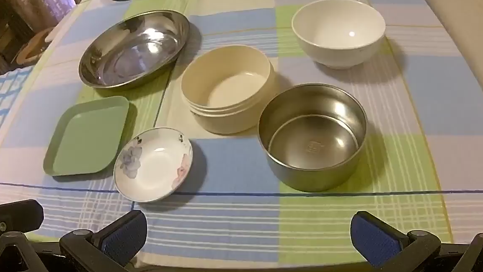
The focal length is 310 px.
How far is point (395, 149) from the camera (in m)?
0.32
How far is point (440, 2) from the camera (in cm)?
43.8
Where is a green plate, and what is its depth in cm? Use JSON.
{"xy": [87, 133], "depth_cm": 42.9}
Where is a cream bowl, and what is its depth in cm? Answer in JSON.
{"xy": [339, 33], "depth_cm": 40.9}
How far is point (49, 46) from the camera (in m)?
0.64
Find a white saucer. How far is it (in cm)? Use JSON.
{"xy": [153, 165], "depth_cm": 36.7}
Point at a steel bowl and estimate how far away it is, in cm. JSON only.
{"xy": [311, 129], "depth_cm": 35.5}
